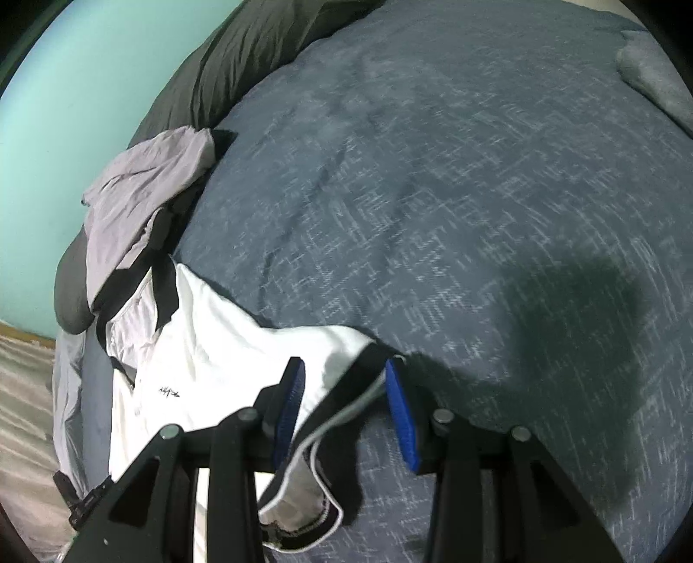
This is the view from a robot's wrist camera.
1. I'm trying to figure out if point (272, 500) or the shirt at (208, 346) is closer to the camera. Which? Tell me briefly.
It's point (272, 500).
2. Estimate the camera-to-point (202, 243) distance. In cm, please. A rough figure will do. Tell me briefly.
Depth: 30 cm.
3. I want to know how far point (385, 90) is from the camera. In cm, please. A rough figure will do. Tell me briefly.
Depth: 22 cm.
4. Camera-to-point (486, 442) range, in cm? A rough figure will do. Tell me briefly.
About 7 cm from the camera.
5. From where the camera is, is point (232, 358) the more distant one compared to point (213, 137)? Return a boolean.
false
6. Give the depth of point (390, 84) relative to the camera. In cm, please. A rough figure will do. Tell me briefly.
Close to 22 cm.
